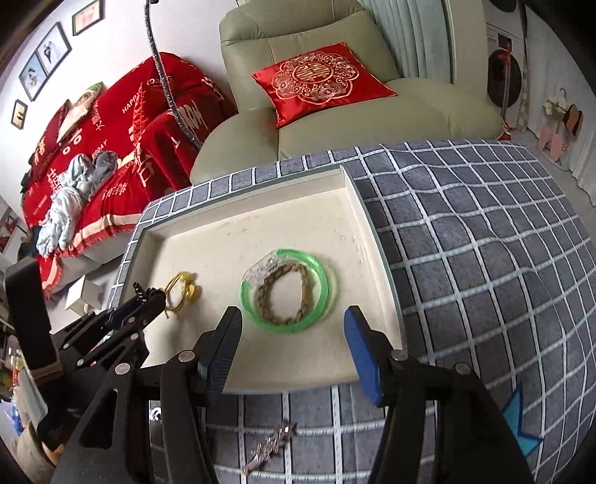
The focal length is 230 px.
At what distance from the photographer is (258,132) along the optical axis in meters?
0.599

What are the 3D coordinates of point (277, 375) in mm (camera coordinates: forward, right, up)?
(166, -12, -97)

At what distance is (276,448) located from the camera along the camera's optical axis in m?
0.131

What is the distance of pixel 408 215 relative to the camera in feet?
0.708

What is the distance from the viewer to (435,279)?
0.565 ft

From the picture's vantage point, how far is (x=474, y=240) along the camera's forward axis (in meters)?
0.174

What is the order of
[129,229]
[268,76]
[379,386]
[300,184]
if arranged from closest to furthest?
[379,386] → [300,184] → [268,76] → [129,229]

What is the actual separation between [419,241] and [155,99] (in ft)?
3.482

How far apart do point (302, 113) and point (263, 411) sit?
0.729 m

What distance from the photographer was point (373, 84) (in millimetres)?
575

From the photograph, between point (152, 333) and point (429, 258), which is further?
point (152, 333)

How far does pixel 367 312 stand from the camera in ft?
0.577

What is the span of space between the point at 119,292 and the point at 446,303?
408 millimetres

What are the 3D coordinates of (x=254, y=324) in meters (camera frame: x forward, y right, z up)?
(0.195, -0.033, -0.062)

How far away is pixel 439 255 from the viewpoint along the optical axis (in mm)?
182

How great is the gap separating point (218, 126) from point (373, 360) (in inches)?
31.82

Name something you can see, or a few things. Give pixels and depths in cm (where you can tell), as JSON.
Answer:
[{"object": "brown braided bracelet", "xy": [285, 298]}, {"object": "checked cloth", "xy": [466, 242], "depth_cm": 17.7}, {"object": "cream tray", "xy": [261, 231], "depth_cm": 25.5}]

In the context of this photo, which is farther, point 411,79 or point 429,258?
point 411,79
